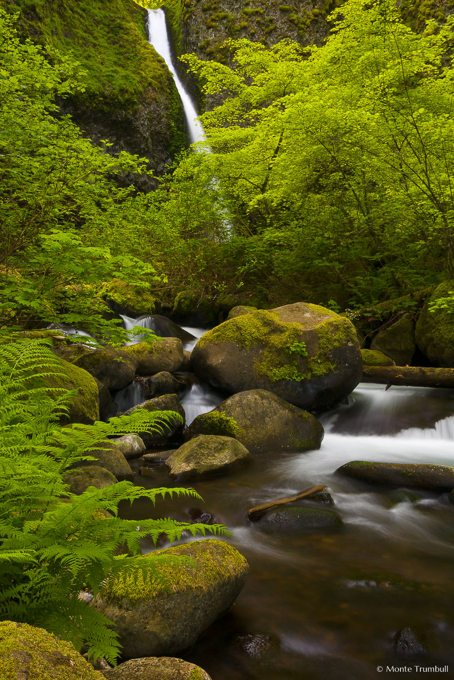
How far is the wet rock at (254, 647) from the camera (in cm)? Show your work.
Edge pixels: (233, 644), (280, 644)
True size ≈ 31.6 cm
Size in the image = 280 - 233 = 47 px
Focal length ≈ 400 px
Distance = focal length × true size / size in the image = 400 × 31.6 / 47 = 268.9 cm
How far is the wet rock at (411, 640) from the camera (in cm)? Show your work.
Edge pixels: (394, 645), (423, 645)
True size ≈ 19.9 cm
Size in the image = 423 - 394 = 29 px
Distance = focal length × true size / size in the image = 400 × 19.9 / 29 = 274.5 cm
